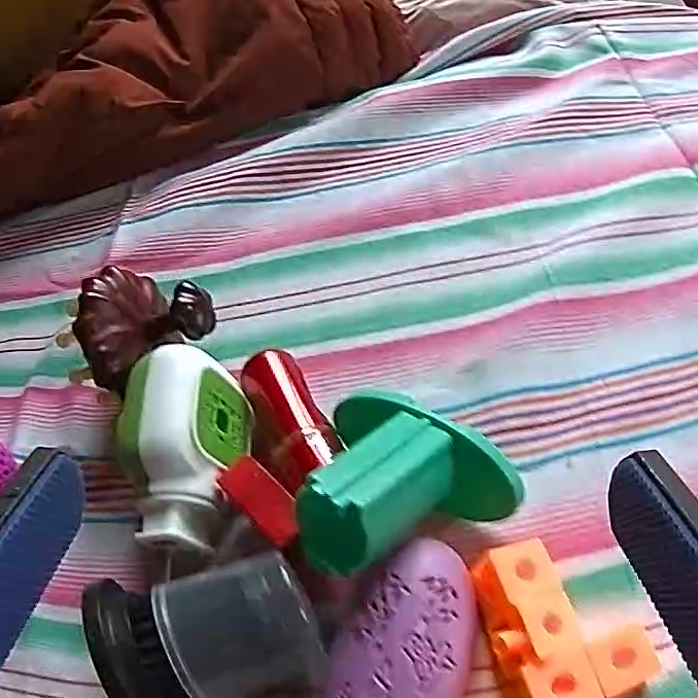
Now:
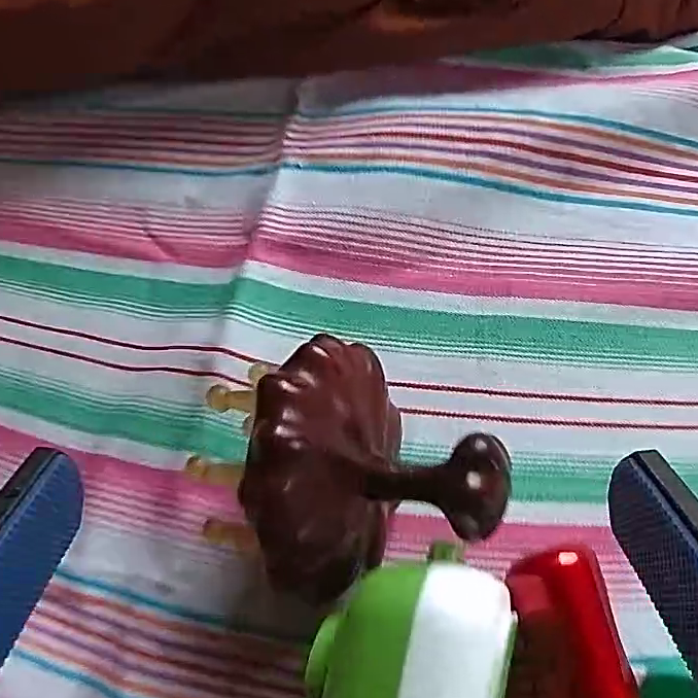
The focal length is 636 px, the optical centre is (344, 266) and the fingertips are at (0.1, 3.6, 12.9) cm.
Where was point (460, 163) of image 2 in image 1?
[217, 194]
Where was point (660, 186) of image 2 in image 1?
[348, 172]
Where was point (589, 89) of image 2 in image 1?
[300, 132]
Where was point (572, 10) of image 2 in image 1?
[288, 89]
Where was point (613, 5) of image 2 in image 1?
[316, 77]
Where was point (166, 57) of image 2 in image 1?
[48, 183]
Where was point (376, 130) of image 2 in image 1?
[169, 192]
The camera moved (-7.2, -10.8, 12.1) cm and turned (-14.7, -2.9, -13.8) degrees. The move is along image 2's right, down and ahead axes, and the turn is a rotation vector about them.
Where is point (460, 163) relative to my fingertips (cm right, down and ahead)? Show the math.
Match in image 1: (217, 194)
Lens distortion: small
Corrected for the turn = (217, 194) rotated by (14.7, 2.9, 13.8) degrees = (285, -4)
Shift in x = 285 - 460 = -175 px
Pixels from centre = 285 - 344 = -59 px
Depth = (focal length * move right - pixels from centre * move ahead) / shift = (636 * (-7.2) - (-59) * 12.1) / (-175) = (-4579.2 - (-713.9)) / (-175) = -3865.3 / (-175) = 22.1 cm
Right of the camera = (x - centre x) * depth / focal length = (460 - 344) * 22.1 / 636 = 4.0 cm
Down from the camera = (y - centre y) * depth / focal length = (163 - 266) * 22.1 / 636 = -3.6 cm
From the fingertips = (right, down, depth) - fingertips = (4.0, -3.6, 22.1) - (0.1, 3.6, 12.9) = (3.9, -7.2, 9.2) cm
Between the fingers? no
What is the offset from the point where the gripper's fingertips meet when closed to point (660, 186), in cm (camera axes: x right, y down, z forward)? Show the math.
Match in image 1: (348, 172)
Lens distortion: too large to triangulate
Depth by eye ≈ 21.1 cm
Right of the camera ≈ 11.6 cm
Down from the camera ≈ -2.9 cm
From the fingertips = (right, down, depth) - fingertips = (11.6, -2.9, 21.1) - (0.1, 3.6, 12.9) = (11.5, -6.5, 8.2) cm
Between the fingers? no
